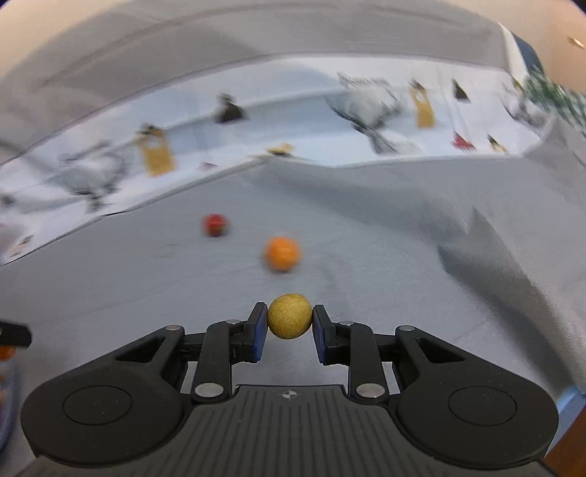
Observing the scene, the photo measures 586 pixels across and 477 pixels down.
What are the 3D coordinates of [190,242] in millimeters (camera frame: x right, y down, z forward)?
(-136, -5, 355)

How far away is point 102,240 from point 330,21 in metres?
0.611

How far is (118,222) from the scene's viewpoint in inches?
15.86

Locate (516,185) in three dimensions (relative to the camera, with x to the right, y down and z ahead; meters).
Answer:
(0.480, -0.129, 0.427)

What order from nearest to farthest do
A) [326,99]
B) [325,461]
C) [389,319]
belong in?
[325,461]
[389,319]
[326,99]

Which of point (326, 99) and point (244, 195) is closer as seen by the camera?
point (244, 195)

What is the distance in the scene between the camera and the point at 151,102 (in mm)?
431

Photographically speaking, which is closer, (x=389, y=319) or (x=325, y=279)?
(x=389, y=319)

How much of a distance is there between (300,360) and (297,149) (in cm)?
37.1

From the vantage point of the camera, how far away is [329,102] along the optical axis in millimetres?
508

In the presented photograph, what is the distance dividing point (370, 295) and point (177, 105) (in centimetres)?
47.6

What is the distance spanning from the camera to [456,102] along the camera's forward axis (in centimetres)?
55.9

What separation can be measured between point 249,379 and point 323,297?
0.112 metres

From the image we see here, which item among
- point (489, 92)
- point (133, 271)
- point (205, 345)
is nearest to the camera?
point (205, 345)

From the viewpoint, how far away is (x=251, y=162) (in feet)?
1.491

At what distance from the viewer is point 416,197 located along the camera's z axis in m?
0.321

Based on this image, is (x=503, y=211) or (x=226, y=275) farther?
(x=503, y=211)

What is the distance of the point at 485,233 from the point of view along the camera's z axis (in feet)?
0.833

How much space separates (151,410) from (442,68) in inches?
32.14

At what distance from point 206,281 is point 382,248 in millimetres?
211

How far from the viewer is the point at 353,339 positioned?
87mm

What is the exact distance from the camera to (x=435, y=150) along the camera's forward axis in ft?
1.790

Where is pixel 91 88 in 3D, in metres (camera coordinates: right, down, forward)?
(-0.404, -0.319, 0.373)
